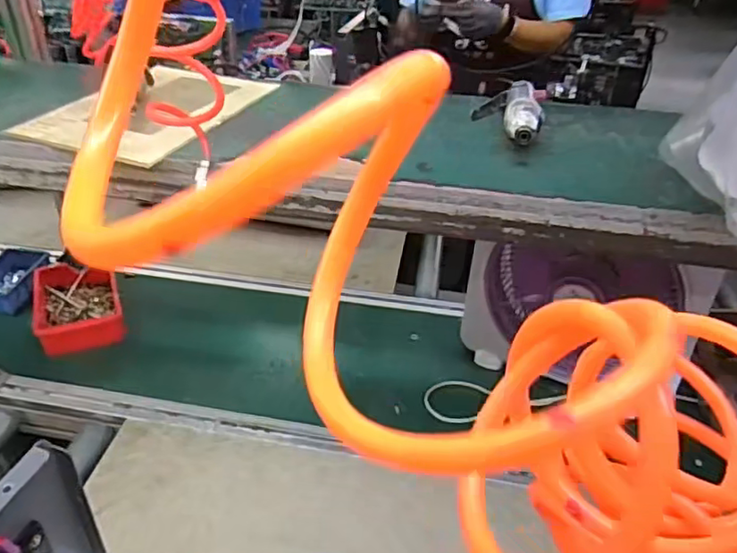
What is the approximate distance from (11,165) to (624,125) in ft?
2.511

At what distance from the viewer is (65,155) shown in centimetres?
67.7

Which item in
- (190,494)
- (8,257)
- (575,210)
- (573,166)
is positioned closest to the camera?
(575,210)

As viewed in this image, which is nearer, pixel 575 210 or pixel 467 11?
pixel 575 210

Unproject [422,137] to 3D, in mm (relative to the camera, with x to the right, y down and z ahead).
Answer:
(64, -166, 727)

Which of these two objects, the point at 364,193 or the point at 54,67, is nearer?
the point at 364,193

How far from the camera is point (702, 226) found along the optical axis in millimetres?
602

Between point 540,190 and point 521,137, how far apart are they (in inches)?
3.45

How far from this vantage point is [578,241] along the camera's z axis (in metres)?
0.641

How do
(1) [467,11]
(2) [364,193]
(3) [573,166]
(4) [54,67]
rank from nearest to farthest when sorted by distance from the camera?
(2) [364,193], (3) [573,166], (4) [54,67], (1) [467,11]

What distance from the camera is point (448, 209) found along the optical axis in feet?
2.103

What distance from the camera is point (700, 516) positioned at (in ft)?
0.855

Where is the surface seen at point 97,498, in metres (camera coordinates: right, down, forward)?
(-0.343, 0.280, 0.752)

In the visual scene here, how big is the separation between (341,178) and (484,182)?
5.96 inches

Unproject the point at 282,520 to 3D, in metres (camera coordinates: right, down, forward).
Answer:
(-0.112, 0.316, 0.781)

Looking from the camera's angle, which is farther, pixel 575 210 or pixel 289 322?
pixel 289 322

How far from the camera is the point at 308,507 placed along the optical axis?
2.577ft

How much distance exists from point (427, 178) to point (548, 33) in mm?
1095

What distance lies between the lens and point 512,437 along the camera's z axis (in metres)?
0.124

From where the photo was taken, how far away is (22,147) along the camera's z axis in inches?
26.69

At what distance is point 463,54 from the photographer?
1.556m

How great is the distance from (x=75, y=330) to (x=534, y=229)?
0.723m

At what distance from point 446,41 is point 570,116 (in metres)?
0.817
